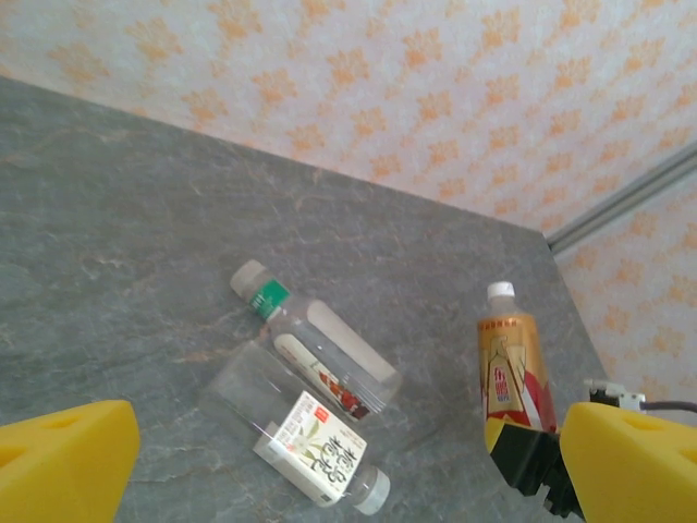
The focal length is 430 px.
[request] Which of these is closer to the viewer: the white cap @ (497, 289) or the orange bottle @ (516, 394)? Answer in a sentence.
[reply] It's the orange bottle.
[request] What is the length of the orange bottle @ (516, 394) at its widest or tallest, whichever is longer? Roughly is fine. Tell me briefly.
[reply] Somewhere around 6 inches.
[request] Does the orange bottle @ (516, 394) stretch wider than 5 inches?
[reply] no
